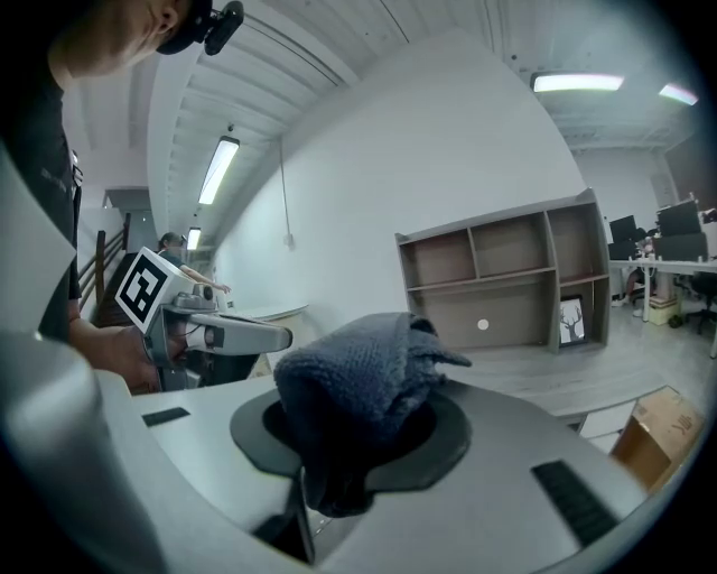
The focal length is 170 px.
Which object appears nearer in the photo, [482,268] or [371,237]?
[482,268]

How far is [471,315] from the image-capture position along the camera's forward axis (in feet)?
2.358

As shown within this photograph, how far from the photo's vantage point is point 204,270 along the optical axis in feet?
12.646

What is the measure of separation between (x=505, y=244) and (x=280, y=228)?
176.5cm

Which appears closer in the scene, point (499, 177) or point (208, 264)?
point (499, 177)

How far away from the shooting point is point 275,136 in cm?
150.0

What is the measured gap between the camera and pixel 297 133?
1.350 meters

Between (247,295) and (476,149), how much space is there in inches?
114.94

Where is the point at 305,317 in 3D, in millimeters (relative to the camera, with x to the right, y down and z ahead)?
(-459, 309, 1461)

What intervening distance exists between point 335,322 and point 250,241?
1.743 meters

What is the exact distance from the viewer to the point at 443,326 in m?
0.802

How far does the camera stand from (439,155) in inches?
28.06

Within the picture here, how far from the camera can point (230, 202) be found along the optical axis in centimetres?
249.4

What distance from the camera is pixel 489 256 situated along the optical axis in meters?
0.648

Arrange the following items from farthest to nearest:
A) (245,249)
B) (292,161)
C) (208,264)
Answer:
1. (208,264)
2. (245,249)
3. (292,161)

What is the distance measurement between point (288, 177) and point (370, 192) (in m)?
1.019

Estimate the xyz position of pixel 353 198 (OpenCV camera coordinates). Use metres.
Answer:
(-0.021, -0.558, 1.052)

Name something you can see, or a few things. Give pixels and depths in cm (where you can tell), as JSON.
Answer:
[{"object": "shelf", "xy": [504, 280]}, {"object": "cloth", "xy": [359, 381], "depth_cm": 4.7}]
